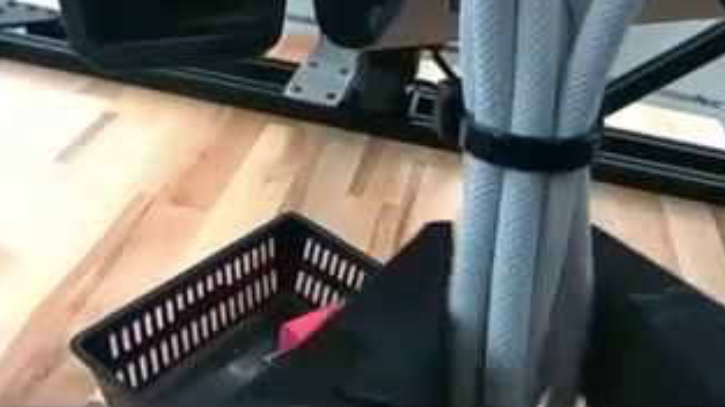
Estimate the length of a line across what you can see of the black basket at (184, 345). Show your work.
Actual size ≈ 15.3 cm
Edges: (105, 395), (350, 246)
Size in the image = √((350 − 105)² + (395 − 246)²) = 287 px
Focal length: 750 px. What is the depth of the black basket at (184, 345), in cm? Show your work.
Distance = focal length × actual size / size in the image = 750 × 15.3 / 287 = 40.0 cm
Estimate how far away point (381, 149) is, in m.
0.657
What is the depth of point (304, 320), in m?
0.417
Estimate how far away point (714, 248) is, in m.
0.610
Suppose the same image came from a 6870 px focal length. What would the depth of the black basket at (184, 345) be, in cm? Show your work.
Distance = focal length × actual size / size in the image = 6870 × 15.3 / 287 = 366.2 cm
